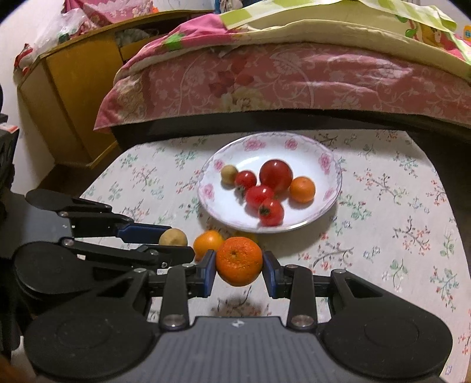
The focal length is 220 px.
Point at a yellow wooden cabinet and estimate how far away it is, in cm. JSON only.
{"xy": [74, 97], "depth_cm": 57.9}
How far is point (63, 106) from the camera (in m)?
0.554
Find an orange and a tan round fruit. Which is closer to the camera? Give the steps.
Orange: pixel (239, 260), depth ≈ 13.8 cm
Tan round fruit: pixel (229, 174), depth ≈ 29.2 cm
Compare the depths: 13.8 < 29.2
Closer: orange
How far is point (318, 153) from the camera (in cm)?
28.9
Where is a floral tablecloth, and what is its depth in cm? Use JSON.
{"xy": [397, 235], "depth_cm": 20.7}
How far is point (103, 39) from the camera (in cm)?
58.4
